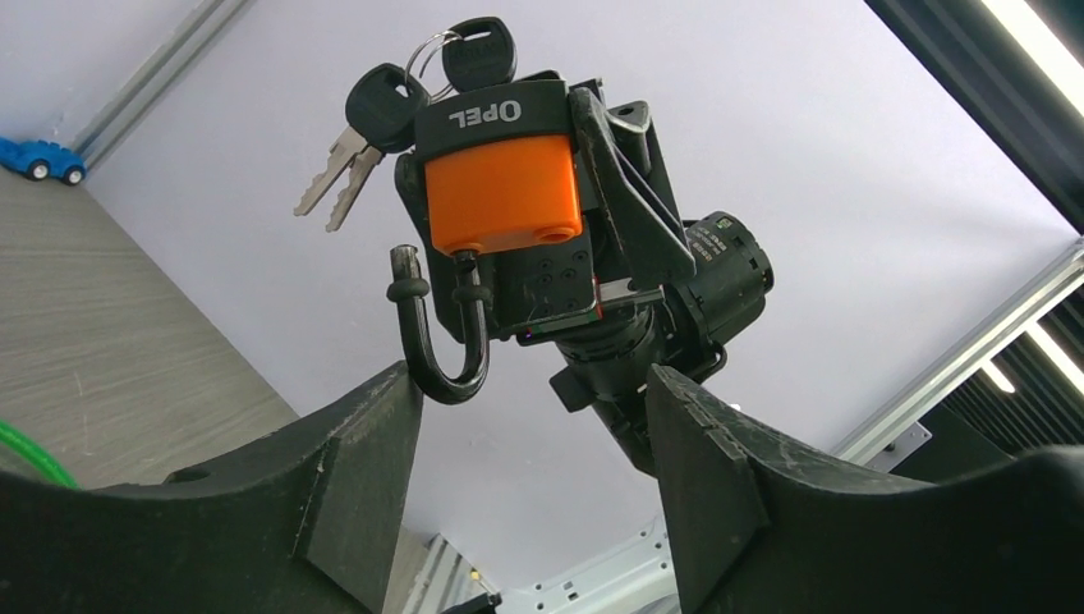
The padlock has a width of 4 centimeters.
